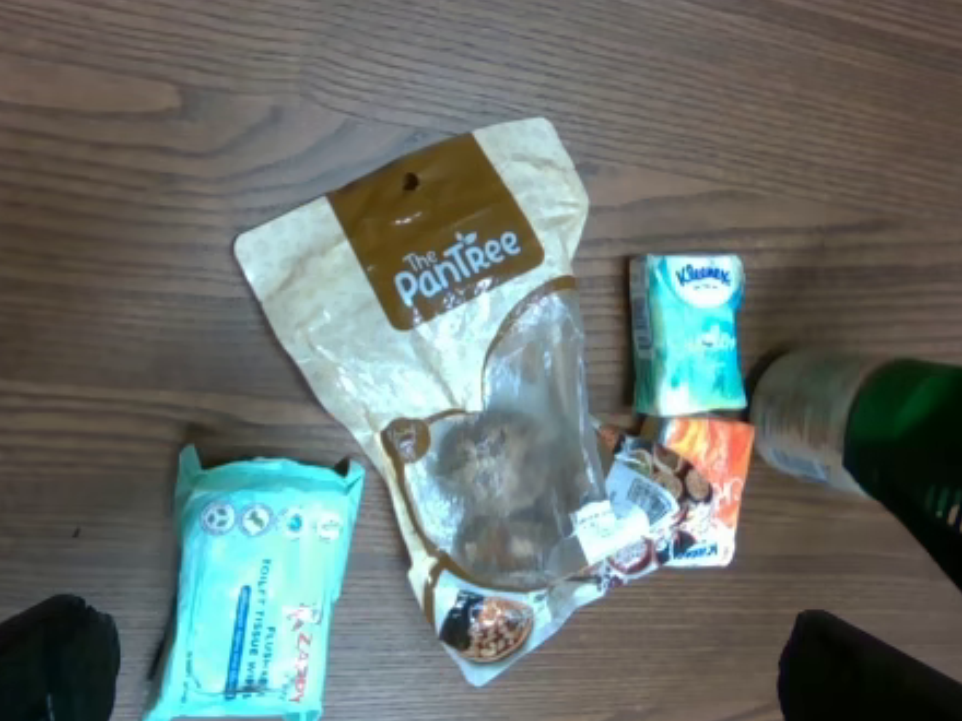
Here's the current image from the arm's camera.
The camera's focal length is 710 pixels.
Input: How far must I push the gripper forward so the fingertips line up with the teal wipes pack at 267,510?
Output: It's 0.170 metres.
Input: Give the distance from the end effector fingertips to the tan PanTree snack bag at 407,274.
Output: My estimate: 0.206 metres.
Input: How far to the side of the end effector does the teal wipes pack at 267,510 lie?
Output: Maybe 0.072 metres to the left.
